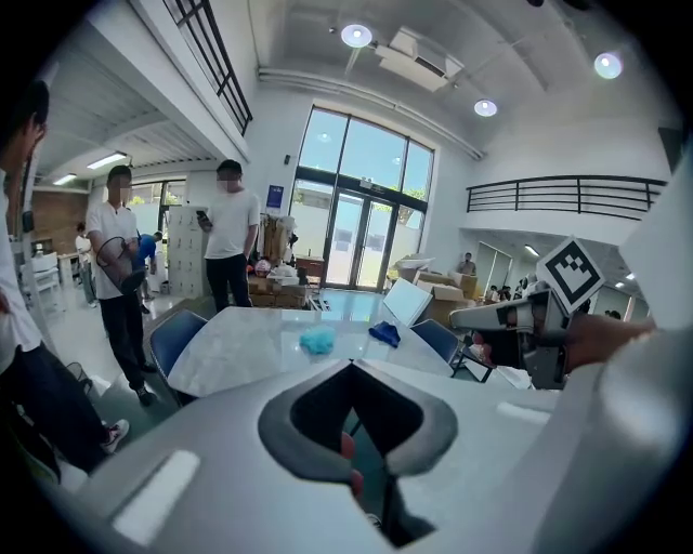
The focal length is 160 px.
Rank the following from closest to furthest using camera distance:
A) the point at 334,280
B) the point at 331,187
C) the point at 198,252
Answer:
the point at 198,252 < the point at 331,187 < the point at 334,280

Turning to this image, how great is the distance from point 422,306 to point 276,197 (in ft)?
10.954

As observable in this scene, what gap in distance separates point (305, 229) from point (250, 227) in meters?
2.226

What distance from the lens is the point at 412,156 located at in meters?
3.544

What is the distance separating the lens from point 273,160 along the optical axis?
2673 millimetres

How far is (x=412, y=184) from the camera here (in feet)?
12.305

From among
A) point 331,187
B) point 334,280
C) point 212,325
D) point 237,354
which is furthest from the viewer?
point 334,280

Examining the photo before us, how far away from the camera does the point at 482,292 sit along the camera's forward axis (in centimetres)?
519.0

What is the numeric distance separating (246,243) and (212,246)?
299 millimetres

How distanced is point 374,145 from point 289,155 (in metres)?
2.021

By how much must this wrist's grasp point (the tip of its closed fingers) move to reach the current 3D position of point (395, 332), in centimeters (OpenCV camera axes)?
(24.2, 22.6, 72.2)

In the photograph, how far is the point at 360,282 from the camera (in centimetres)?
411.0

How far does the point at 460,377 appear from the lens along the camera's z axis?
4.815 feet

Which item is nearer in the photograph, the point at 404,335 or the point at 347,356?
the point at 347,356

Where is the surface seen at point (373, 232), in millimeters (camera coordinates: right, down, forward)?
(585, -1175, 3842)

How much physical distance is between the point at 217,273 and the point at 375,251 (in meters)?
3.371

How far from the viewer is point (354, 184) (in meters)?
3.392

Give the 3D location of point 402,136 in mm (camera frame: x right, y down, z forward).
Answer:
(1389, -3750, 3330)

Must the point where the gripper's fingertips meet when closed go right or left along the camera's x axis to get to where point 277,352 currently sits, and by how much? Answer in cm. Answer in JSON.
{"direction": "left", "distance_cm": 29.4}

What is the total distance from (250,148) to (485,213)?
18.295ft

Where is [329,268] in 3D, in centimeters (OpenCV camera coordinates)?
(-45.2, -27.3, 382.5)

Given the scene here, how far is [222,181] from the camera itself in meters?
1.042

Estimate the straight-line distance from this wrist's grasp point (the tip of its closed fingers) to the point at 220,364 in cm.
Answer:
62.3

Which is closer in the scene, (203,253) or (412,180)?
(203,253)

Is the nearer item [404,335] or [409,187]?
[404,335]

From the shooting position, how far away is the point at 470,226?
3.700 m

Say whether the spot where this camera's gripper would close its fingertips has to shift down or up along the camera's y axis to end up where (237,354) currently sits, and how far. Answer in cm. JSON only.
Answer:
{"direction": "down", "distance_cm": 23.1}
